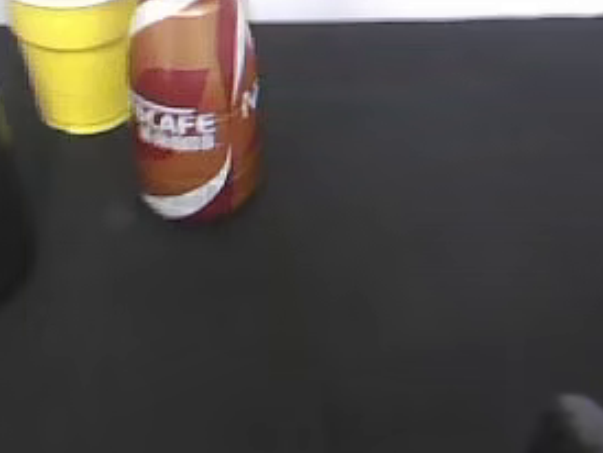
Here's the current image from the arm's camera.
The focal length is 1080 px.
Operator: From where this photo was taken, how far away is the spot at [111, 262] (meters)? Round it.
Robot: 0.42 meters
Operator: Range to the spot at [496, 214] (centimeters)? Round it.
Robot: 43 centimeters
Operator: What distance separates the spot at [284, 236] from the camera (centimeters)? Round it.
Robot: 43 centimeters
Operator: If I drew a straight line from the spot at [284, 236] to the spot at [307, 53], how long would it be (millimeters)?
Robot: 140 millimeters
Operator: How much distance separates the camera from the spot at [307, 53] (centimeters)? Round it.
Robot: 54 centimeters
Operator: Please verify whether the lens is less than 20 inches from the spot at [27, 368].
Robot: Yes
